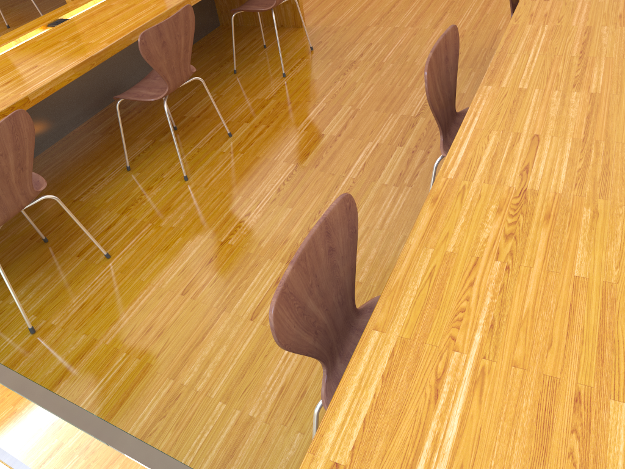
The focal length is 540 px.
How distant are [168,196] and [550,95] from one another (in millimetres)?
1671

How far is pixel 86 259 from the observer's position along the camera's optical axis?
7.32ft

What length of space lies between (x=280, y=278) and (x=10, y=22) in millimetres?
3099

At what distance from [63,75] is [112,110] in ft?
3.71

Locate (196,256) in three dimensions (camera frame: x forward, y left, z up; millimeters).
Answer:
(2147, 459, -88)

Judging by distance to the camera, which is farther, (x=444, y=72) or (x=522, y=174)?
(x=444, y=72)

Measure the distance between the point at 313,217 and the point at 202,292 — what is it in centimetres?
56

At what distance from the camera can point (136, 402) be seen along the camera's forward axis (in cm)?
166

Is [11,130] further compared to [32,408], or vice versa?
[11,130]

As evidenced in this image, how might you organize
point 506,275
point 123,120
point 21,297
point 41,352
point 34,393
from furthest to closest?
point 123,120
point 21,297
point 41,352
point 506,275
point 34,393

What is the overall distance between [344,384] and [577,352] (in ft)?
1.27

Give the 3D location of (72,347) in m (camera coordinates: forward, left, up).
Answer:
(1.87, 0.83, -0.39)

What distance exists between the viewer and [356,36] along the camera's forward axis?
12.1ft

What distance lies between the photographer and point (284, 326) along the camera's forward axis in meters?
0.98

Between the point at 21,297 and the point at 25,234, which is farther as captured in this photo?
the point at 25,234

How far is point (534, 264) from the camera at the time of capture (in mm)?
1054

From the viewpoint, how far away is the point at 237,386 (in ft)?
5.43

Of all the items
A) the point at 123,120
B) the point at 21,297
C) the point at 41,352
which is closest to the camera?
the point at 41,352

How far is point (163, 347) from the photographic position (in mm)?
1813

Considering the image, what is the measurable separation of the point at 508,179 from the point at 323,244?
0.49 m

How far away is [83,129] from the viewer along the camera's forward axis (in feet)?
10.4

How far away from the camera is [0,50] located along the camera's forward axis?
8.45ft

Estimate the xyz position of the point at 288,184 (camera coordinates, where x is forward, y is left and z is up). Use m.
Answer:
(2.45, 0.11, 0.23)
